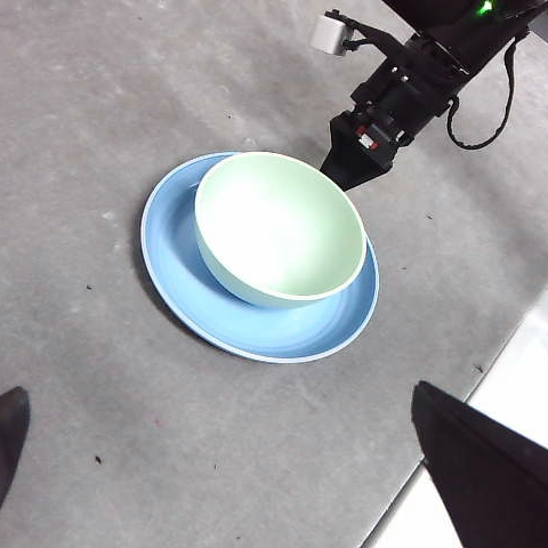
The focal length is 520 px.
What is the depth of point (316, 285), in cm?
41.1
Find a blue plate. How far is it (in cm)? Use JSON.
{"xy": [279, 336], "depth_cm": 39.9}
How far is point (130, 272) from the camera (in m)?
0.40
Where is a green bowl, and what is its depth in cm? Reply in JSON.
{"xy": [281, 239], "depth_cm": 45.8}
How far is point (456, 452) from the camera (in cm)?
10.1
